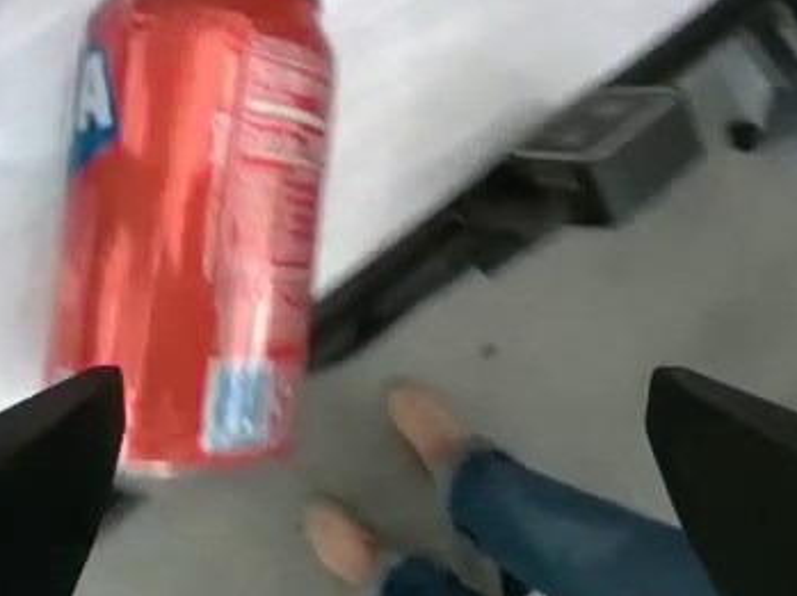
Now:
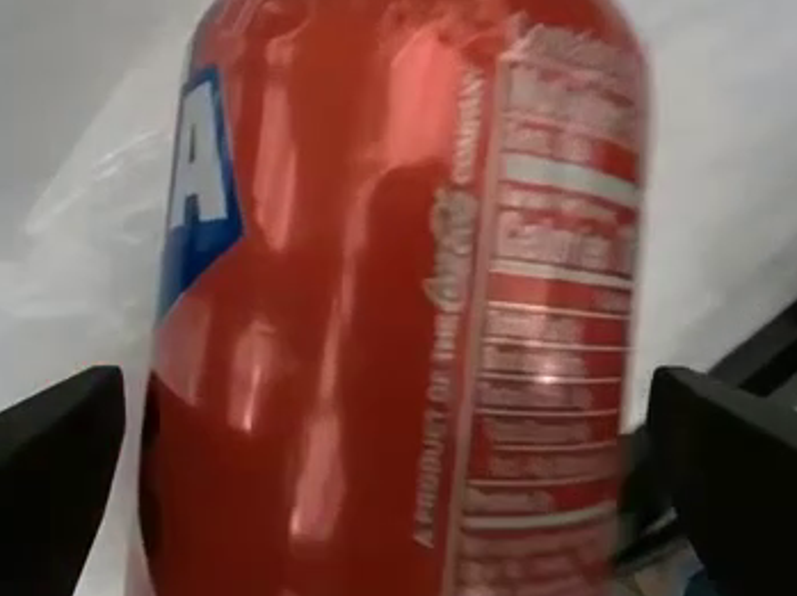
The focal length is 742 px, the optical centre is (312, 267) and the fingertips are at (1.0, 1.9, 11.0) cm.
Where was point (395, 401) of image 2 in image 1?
[192, 215]
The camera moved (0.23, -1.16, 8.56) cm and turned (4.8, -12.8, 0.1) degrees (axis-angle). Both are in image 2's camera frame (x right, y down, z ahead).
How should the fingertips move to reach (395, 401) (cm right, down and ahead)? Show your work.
Same point in image 1: (192, 215)
Lens distortion: small
With the camera's turn undone = (192, 215) rotated by (-4.8, 12.8, -0.1) degrees = (359, 278)
Shift in y = 278 − 401 = -123 px
Pixels from centre = 278 − 267 = 11 px
Depth = (focal length × move down − pixels from centre × move ahead) ÷ shift = (742 × (-1.16) − 11 × 8.56) ÷ (-123) = (-860.72 − 94.16) ÷ (-123) = -954.88 ÷ (-123) = 7.8 cm
Right of the camera = (x − centre x) × depth ÷ focal length = (395 − 312) × 7.8 ÷ 742 = 0.9 cm
Down from the camera = (y − centre y) × depth ÷ focal length = (401 − 267) × 7.8 ÷ 742 = 1.4 cm
From the fingertips = (right, down, depth) − fingertips = (0.9, 1.4, 7.8) − (1.0, 1.9, 11.0) = (-0.1, -0.5, -3.2) cm
Would the fingertips close on that exact spot? maybe
